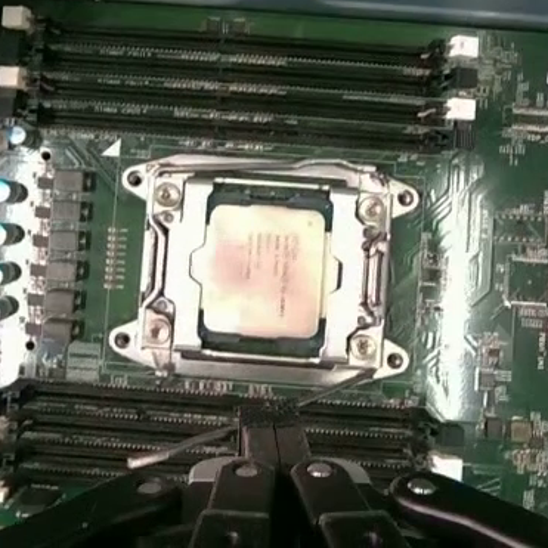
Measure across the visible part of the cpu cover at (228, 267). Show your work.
Physical span ≈ 8.3 cm
Edges: (143, 262), (387, 277)
Span in pixels = √((387 - 143)² + (277 - 262)²) = 244 px
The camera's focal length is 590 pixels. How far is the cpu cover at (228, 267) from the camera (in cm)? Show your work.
Depth = focal length × physical span / span in pixels = 590 × 8.3 / 244 = 20.1 cm
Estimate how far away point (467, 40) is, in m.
0.19
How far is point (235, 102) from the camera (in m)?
0.20
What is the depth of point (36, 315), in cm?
20.2
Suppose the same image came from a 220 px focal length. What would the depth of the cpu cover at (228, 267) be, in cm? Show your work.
Depth = focal length × physical span / span in pixels = 220 × 8.3 / 244 = 7.5 cm
